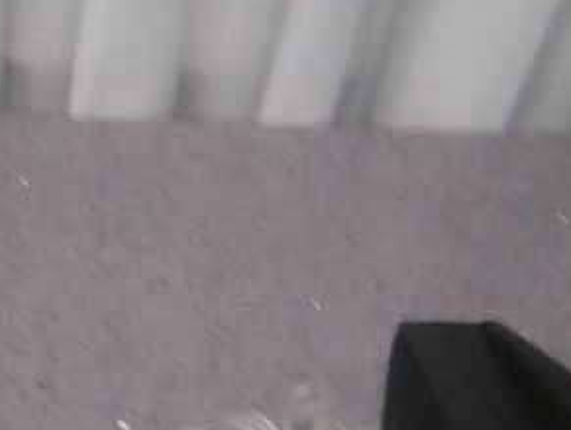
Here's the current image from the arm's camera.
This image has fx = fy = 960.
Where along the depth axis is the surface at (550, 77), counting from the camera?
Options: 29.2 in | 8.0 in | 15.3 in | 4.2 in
29.2 in

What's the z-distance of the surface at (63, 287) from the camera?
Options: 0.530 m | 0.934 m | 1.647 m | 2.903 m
0.530 m

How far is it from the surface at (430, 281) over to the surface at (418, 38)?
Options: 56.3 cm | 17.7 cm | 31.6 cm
17.7 cm

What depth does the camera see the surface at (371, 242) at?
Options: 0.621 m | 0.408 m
0.621 m

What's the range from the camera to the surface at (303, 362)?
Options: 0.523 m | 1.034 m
0.523 m

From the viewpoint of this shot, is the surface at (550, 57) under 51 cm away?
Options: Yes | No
No

